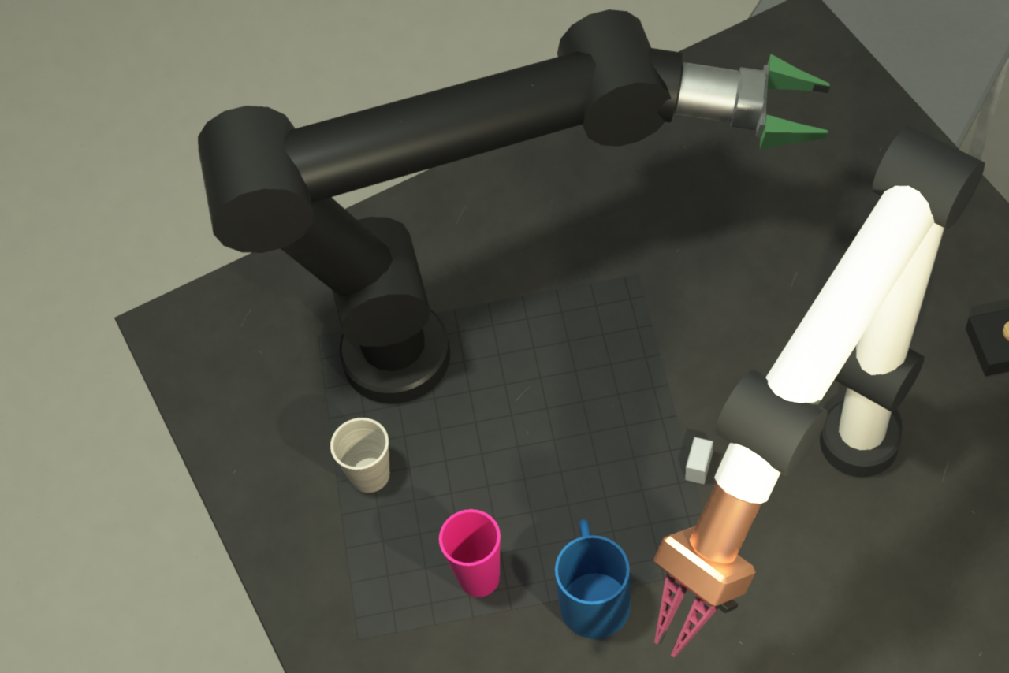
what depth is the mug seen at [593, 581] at Roughly 1.78 metres
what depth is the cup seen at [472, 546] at Roughly 1.78 metres
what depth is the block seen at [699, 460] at Roughly 1.82 metres
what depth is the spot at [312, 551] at Roughly 1.84 metres
